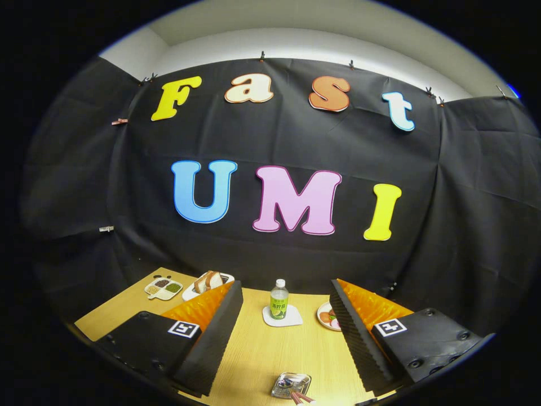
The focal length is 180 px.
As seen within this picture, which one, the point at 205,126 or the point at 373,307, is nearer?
the point at 373,307

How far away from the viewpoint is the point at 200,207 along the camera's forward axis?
78.7 centimetres

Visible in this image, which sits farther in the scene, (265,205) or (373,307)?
(265,205)

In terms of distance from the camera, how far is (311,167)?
2.403 ft

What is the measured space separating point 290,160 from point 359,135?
0.34 meters

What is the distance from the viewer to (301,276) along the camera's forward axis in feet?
2.63

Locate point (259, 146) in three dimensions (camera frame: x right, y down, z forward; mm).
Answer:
(-49, -270, 735)

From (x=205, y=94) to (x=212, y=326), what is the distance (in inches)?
38.62

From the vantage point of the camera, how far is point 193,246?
82.5 cm

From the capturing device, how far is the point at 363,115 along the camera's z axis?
2.250 feet

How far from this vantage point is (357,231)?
75.7 cm

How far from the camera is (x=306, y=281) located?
802 millimetres

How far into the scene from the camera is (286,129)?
0.72m

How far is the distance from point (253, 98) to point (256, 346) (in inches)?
42.70

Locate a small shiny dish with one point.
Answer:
[291, 384]

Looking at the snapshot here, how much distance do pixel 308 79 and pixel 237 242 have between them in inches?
37.11

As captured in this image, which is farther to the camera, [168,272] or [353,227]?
[168,272]

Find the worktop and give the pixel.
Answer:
[262, 350]

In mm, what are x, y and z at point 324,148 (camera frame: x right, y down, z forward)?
(222, -264, 720)
